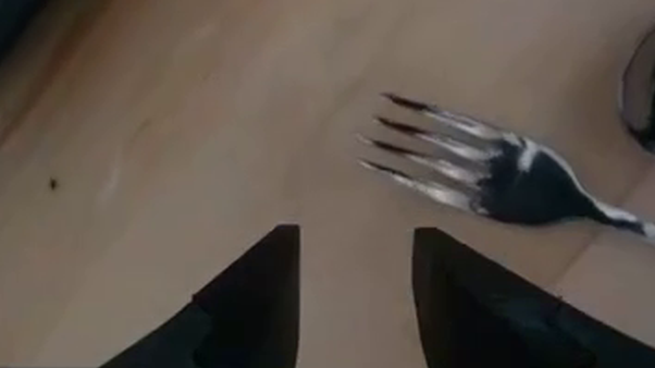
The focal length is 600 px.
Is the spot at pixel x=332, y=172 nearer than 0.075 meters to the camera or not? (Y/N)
N
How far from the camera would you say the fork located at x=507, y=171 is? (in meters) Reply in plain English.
About 0.145 meters.
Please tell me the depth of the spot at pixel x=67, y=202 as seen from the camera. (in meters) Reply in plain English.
0.156 meters, roughly.
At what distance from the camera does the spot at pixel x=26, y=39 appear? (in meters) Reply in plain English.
The depth is 0.151 meters.
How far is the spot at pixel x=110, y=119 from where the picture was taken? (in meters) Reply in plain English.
I'd estimate 0.152 meters.
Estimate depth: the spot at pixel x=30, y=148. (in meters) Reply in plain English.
That's 0.155 meters.
